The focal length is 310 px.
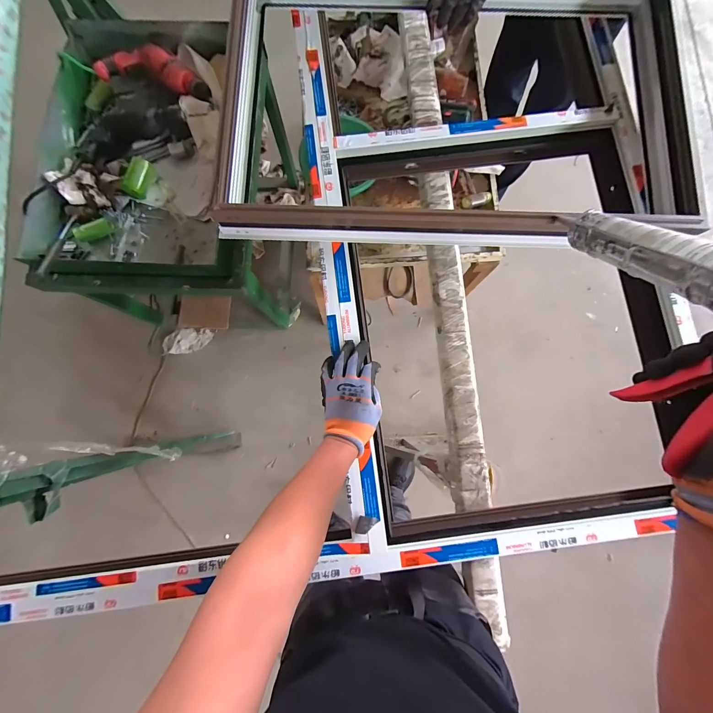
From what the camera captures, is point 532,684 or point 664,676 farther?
point 532,684

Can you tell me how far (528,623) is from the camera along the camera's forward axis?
1.261 meters

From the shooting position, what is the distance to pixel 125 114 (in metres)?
0.817

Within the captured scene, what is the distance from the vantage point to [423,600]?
0.484 meters

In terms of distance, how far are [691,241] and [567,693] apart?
63.33 inches

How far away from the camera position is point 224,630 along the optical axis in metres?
0.259

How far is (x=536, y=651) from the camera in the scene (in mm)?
1219

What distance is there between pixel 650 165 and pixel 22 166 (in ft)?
4.525

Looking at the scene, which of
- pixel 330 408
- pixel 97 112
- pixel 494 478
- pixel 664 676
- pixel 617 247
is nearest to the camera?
pixel 664 676

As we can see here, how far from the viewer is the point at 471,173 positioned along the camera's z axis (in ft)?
2.998

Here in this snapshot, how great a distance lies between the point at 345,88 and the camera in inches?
38.04

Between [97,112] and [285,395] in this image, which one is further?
[285,395]

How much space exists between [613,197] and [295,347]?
1216mm

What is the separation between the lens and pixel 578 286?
1.464 metres

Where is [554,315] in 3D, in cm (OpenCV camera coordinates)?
(92.0, -19.2, 145.7)

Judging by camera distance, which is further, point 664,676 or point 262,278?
point 262,278

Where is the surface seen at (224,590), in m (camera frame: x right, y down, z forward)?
(-0.120, 0.214, 0.287)

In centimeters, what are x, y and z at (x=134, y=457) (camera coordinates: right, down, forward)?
(-72.0, 32.9, 102.0)

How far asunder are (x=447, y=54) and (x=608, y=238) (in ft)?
3.328

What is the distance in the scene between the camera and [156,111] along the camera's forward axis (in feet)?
2.664

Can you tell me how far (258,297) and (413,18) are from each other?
76.2 cm

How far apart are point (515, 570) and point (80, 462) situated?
1.615m

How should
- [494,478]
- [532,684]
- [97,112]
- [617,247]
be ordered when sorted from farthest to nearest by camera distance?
1. [532,684]
2. [97,112]
3. [494,478]
4. [617,247]
